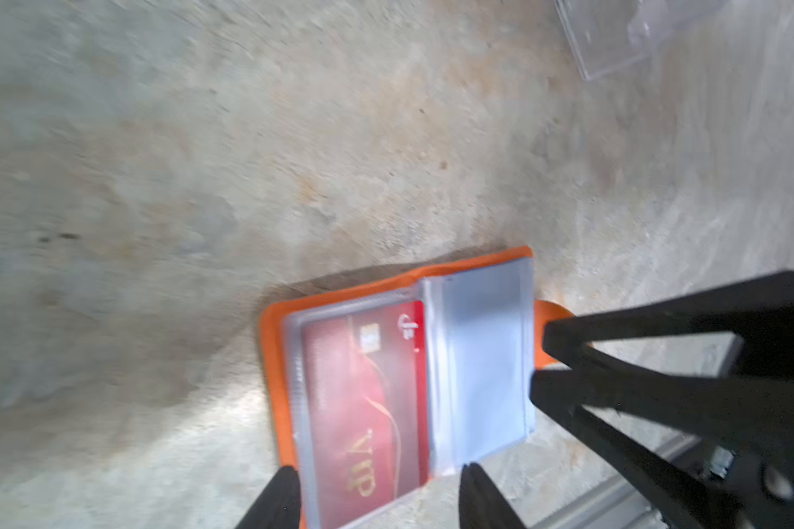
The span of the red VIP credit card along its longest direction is 84 mm.
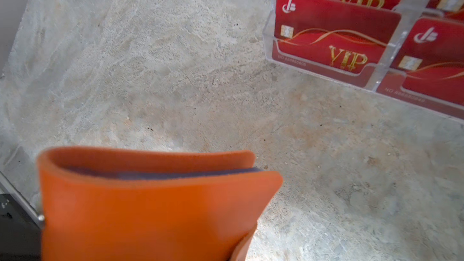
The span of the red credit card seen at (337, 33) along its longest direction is 85 mm.
